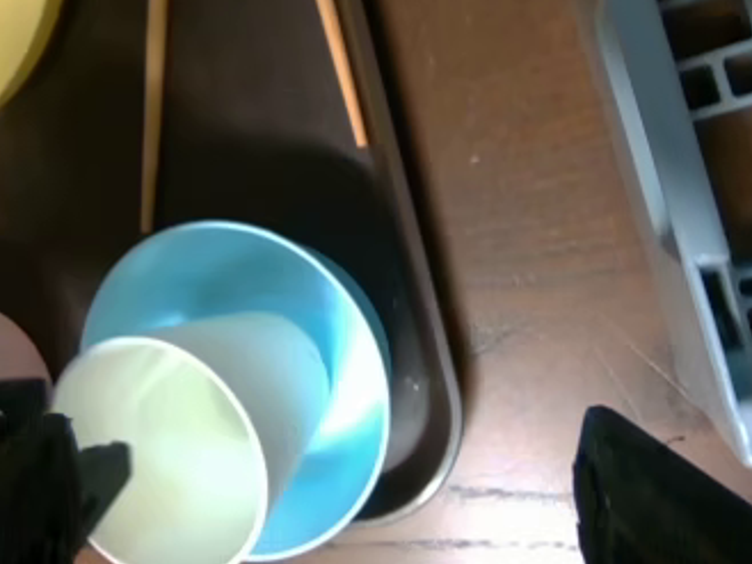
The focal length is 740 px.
side shift to align with the blue bowl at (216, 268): left by 37 millimetres
axial distance tip to the blue bowl: 170 millimetres
